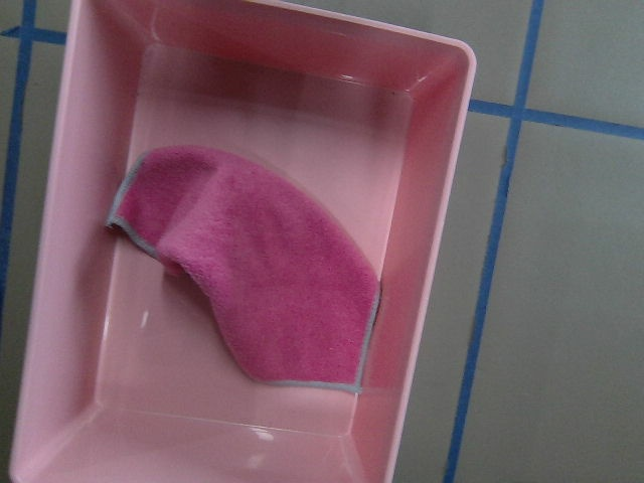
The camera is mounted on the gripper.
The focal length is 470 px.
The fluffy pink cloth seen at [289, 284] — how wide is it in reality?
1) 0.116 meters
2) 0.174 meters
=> 1
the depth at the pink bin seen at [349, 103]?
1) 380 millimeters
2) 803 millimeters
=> 1
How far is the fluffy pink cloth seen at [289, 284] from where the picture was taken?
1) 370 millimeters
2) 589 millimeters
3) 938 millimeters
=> 1
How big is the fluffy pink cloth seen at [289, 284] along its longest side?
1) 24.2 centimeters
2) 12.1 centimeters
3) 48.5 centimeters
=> 1
